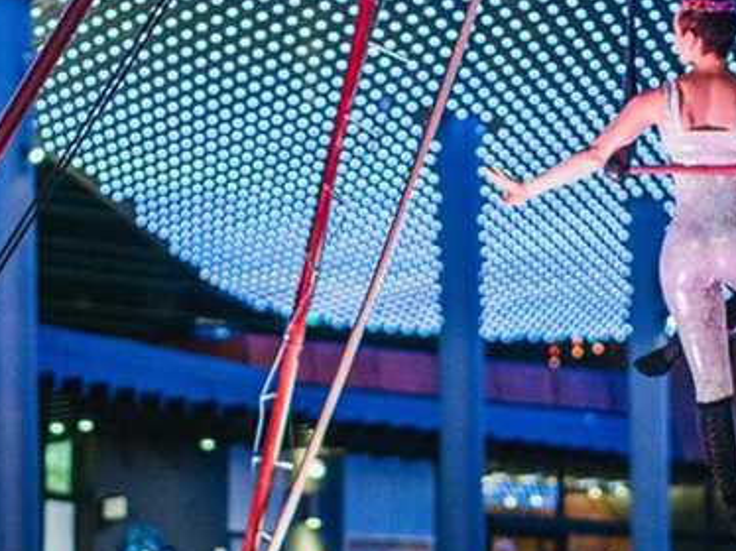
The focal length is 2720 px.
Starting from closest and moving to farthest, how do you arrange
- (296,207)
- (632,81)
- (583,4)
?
(632,81) → (583,4) → (296,207)

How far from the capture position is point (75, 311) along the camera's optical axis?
114ft

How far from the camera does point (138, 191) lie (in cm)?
3087

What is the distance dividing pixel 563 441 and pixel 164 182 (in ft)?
33.0

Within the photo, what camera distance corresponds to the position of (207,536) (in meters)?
34.4

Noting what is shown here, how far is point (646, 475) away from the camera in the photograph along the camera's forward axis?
1146 inches

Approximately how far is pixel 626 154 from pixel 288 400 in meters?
1.25

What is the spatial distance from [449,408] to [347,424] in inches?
349

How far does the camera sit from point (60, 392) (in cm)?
3097

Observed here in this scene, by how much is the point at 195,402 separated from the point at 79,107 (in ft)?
20.9

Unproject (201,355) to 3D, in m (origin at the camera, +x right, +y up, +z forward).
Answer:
(-2.08, -1.00, 34.00)

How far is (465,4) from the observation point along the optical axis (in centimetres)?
2346

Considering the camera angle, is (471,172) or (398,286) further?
(398,286)

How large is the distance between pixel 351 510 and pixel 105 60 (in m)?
11.8

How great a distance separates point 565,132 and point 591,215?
2836 mm

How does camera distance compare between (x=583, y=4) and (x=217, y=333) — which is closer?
(x=583, y=4)

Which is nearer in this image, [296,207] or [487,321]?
[296,207]

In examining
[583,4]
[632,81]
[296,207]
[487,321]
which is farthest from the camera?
[487,321]

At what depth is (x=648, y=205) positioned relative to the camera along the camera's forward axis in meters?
29.0

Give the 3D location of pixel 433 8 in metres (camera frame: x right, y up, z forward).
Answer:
(0.57, 2.32, 23.69)

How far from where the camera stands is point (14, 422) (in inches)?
910

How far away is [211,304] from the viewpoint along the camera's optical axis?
120ft

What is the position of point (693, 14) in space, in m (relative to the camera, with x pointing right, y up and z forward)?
(0.98, 0.79, 8.25)
